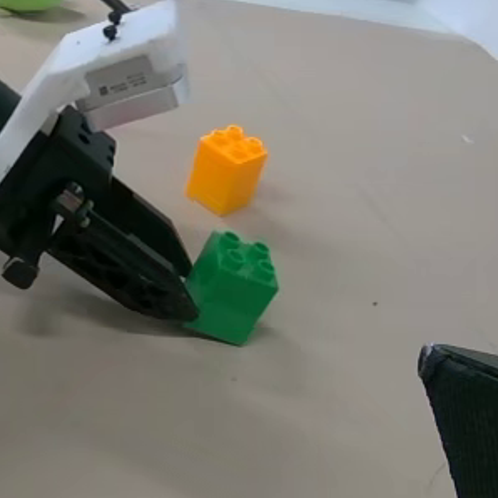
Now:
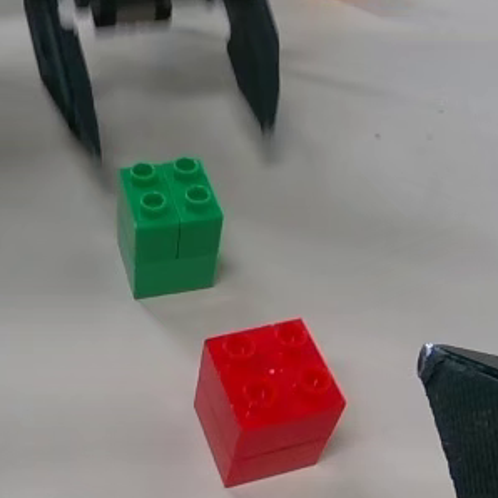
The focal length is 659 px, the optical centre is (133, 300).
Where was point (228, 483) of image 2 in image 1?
out of view
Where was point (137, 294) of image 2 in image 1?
out of view
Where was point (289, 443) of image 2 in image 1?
out of view
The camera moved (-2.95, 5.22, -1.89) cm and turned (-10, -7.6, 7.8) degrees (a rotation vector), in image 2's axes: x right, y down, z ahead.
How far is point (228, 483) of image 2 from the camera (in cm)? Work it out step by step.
In image 1: out of view, so can't triangulate
Estimated depth ≈ 19.1 cm
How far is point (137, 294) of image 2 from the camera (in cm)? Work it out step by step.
In image 1: out of view, so can't triangulate
Estimated depth ≈ 23.7 cm
